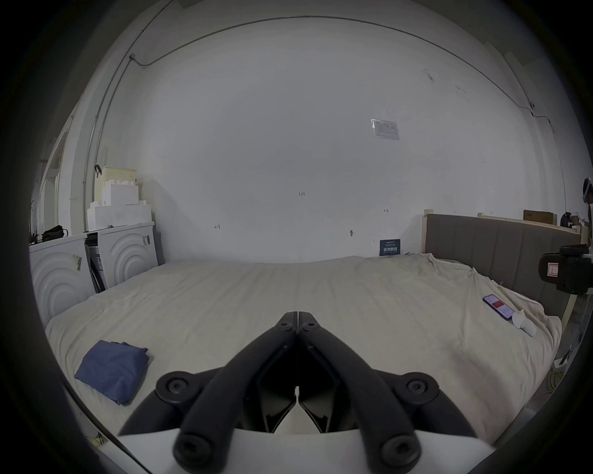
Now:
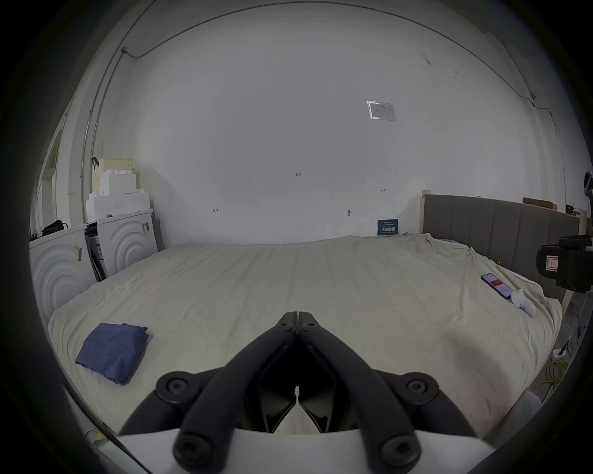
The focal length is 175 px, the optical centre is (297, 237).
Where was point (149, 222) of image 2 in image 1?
[150, 235]
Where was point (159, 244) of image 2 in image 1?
[159, 258]
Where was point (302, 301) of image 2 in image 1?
hidden
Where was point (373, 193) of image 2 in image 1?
[375, 213]
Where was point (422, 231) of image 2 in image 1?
[424, 251]
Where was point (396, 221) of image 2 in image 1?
[398, 241]
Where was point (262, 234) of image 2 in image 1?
[264, 253]
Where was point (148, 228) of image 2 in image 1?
[149, 241]
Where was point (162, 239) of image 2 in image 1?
[163, 253]
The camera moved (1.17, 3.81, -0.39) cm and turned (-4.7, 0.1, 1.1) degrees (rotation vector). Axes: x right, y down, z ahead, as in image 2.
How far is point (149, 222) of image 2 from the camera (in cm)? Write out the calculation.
Match in image 1: (150, 235)
Lens distortion: too large to triangulate
Estimated depth ~ 110.3 cm
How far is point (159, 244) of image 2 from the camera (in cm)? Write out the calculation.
Match in image 1: (159, 258)
Lens distortion: too large to triangulate
Estimated depth ~ 124.8 cm
